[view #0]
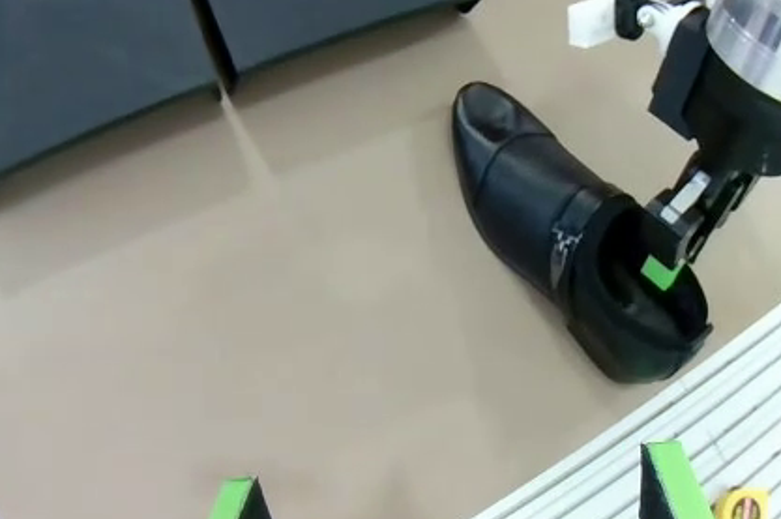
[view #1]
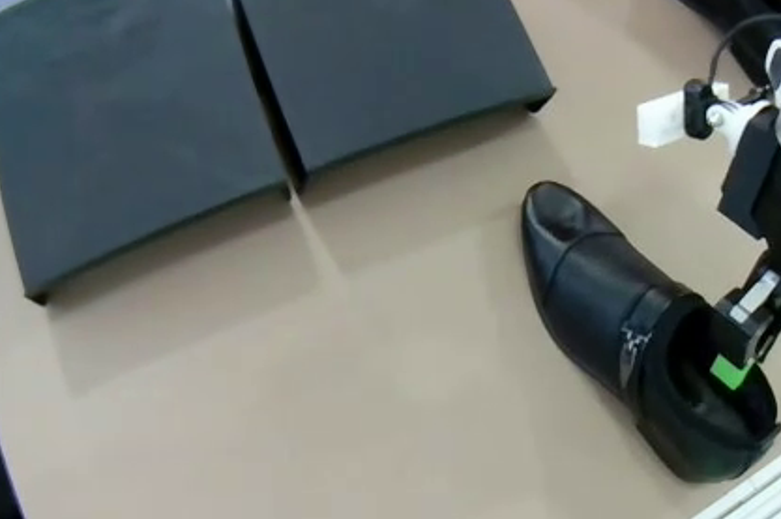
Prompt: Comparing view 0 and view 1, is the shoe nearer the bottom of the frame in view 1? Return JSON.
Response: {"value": "yes"}

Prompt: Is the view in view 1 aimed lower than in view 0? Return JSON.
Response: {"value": "no"}

